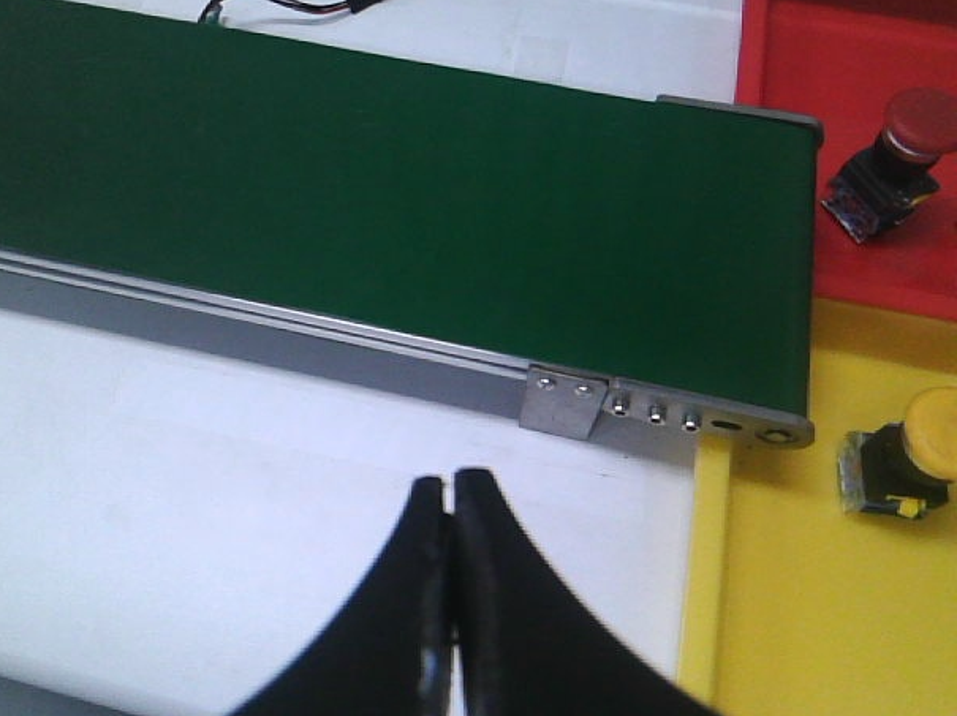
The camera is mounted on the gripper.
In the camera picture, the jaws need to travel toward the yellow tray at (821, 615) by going down.
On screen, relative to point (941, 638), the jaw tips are higher.
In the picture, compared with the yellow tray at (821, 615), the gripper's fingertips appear higher.
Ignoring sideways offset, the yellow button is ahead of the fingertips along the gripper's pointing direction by 16.4 centimeters.
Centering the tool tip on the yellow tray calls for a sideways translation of 15.6 centimeters right.
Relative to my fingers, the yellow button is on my right.
